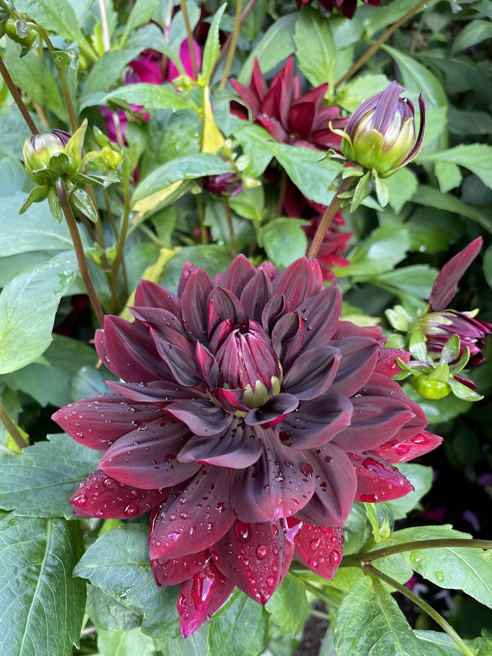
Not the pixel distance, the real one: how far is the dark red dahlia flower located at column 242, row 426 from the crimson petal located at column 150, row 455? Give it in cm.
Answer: About 4.2 centimeters.
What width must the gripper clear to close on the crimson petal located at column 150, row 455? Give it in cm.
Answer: Best guess: 2.5 centimeters.
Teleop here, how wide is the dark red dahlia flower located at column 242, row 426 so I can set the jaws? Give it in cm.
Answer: Approximately 12.1 centimeters.
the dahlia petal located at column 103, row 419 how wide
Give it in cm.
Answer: Maybe 2.1 centimeters.
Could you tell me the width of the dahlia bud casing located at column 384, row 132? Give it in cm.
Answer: Close to 3.3 centimeters.
